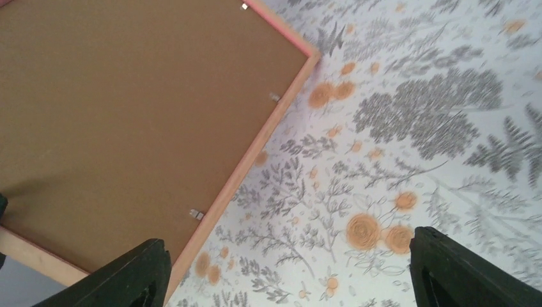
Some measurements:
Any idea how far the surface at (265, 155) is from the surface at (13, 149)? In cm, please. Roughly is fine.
31 cm
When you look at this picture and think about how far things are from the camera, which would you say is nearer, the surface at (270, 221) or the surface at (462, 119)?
the surface at (462, 119)
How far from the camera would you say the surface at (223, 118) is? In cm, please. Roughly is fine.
35 cm
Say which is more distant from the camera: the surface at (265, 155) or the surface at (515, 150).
the surface at (265, 155)
